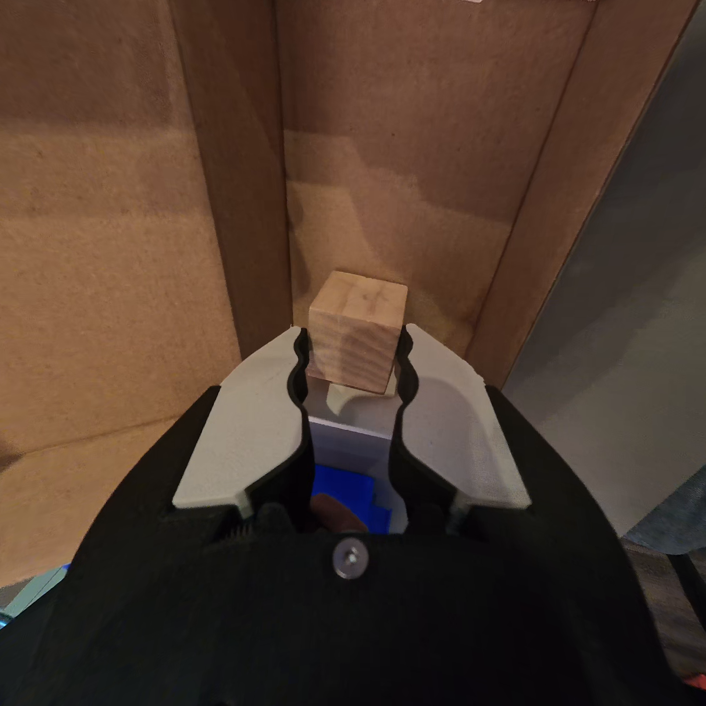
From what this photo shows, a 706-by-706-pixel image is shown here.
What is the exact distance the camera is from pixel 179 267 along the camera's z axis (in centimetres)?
9.6

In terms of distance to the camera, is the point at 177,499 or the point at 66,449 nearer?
the point at 177,499

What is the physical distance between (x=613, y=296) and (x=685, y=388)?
6.7 cm

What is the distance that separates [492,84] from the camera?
0.10 meters

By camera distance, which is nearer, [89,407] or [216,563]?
[216,563]

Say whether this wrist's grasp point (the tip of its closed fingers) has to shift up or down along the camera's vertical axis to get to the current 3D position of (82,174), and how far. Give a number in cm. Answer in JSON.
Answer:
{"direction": "up", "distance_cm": 3.5}

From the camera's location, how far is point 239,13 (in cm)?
8.9

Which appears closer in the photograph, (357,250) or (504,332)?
(504,332)

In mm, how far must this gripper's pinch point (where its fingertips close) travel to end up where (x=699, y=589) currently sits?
755

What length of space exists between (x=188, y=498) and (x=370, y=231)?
0.406 ft

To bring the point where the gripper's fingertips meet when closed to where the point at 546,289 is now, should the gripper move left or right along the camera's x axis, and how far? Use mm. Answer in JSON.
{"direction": "right", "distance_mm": 58}

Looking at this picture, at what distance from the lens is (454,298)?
0.485 ft

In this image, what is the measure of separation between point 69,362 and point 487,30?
0.17 m

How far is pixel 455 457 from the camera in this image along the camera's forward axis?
2.75 inches

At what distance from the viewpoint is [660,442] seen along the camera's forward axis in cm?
16.7

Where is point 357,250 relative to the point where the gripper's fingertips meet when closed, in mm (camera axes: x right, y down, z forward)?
(2, -39, 2)

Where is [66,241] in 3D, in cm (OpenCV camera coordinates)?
(-7.8, -3.0, 8.1)

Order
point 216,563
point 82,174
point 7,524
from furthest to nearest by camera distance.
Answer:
point 7,524 > point 82,174 > point 216,563

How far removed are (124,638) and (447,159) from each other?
155 millimetres

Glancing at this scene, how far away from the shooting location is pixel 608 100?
0.248 ft

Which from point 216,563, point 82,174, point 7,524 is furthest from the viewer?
point 7,524

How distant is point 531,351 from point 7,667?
1299 mm

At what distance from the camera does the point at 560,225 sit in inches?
3.43

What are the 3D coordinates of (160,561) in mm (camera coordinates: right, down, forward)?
(-34, 36, 52)

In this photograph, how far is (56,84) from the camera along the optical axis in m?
0.07

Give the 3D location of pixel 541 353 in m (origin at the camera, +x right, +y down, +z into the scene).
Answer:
(0.098, 0.000, 0.154)

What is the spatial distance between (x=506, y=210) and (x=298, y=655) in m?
0.15
